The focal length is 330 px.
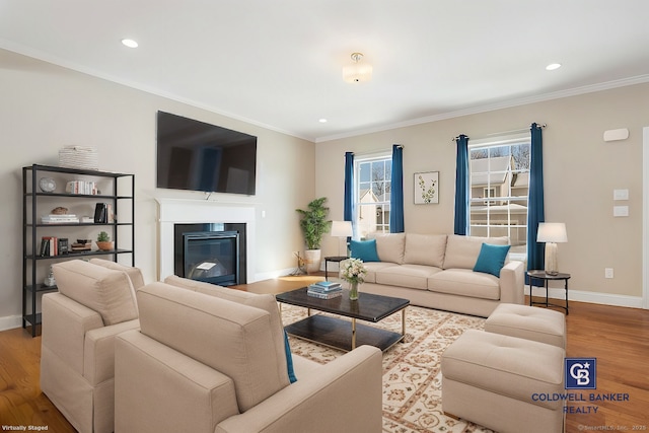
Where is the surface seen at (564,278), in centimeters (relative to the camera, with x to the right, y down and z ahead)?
(280, 72, 386)

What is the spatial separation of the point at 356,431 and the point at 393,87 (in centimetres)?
412

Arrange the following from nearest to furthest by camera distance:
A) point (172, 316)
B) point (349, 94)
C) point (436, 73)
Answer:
point (172, 316), point (436, 73), point (349, 94)

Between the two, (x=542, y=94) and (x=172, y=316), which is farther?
(x=542, y=94)

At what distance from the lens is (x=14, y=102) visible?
11.1 feet

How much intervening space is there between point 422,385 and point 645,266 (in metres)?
3.76

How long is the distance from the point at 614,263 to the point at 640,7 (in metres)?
3.00

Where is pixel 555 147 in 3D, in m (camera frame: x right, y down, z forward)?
(3.24, -0.97, 4.63)

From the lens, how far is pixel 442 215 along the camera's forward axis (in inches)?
220

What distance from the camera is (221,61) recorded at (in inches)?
146

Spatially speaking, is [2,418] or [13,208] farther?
[13,208]

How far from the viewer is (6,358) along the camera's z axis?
2.69 metres

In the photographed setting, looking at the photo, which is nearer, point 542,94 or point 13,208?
point 13,208

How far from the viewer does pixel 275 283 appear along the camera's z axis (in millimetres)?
5781

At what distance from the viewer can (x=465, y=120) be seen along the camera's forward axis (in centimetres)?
538

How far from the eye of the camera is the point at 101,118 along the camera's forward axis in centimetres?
403

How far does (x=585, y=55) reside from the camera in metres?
3.55

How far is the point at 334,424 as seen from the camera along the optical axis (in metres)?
1.22

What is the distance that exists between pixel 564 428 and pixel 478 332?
0.64 meters

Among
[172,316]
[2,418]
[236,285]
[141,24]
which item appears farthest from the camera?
[236,285]

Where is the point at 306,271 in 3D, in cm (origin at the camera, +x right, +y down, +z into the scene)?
(-37, 113, 681)

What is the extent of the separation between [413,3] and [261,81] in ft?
7.16

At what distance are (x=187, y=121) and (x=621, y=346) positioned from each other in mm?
5696
